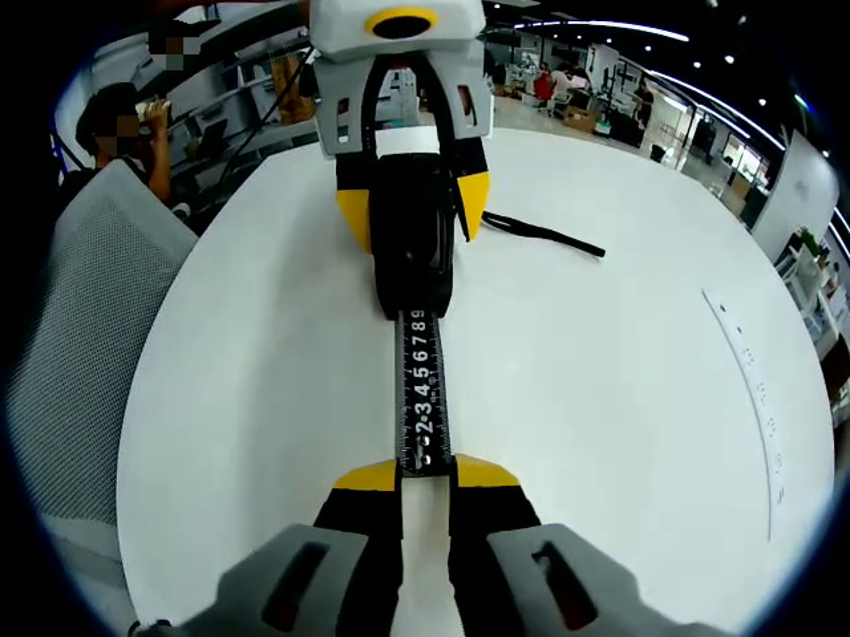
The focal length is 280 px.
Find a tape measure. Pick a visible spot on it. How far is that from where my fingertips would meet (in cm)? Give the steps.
Where the fingertips would meet: at (437, 456), depth ≈ 12.5 cm
Tape measure: at (423, 443), depth ≈ 12.0 cm
Ahead = object depth - fingertip depth = 12.0 - 12.5 = -0.5 cm
Right of the fingertips ≈ -0.7 cm
Down from the fingertips ≈ -0.9 cm
Total distance = √(ahead² + right² + down²) = √((-0.5)² + (-0.7)² + (-0.9)²) = 1.2 cm
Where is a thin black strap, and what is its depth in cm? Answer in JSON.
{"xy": [514, 226], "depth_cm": 22.4}
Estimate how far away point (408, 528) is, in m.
0.107
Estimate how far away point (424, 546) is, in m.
0.102
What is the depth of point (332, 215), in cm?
25.0
